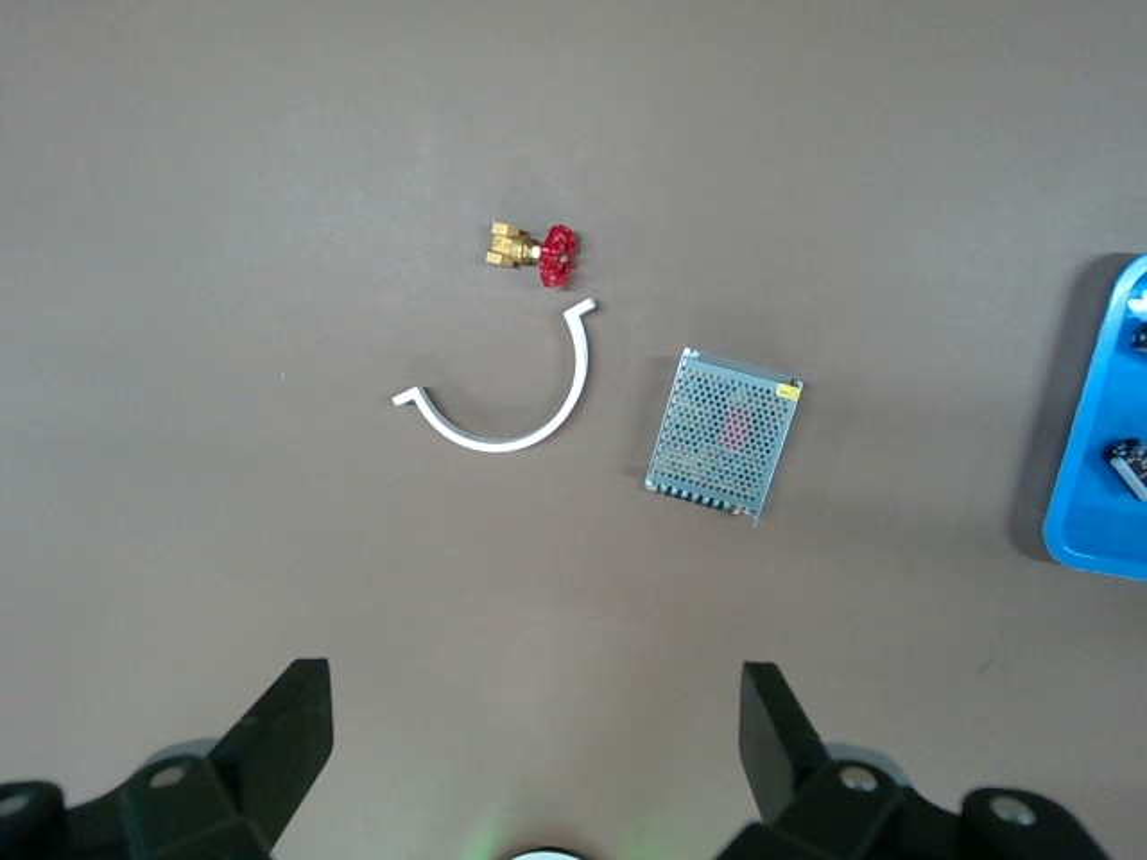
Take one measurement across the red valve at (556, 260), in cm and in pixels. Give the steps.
Real size ≈ 5.0 cm
Edges: (550, 288), (565, 227)
Size in pixels = √((565 - 550)² + (288 - 227)²) = 63 px
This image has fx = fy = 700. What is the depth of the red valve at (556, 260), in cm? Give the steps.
Distance from the camera = focal length × real size / size in pixels = 700 × 5.0 / 63 = 55.6 cm
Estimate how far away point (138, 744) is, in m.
0.744
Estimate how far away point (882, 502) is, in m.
0.614
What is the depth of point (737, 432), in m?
0.579
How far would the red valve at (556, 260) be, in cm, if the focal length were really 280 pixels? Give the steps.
Distance from the camera = focal length × real size / size in pixels = 280 × 5.0 / 63 = 22.2 cm
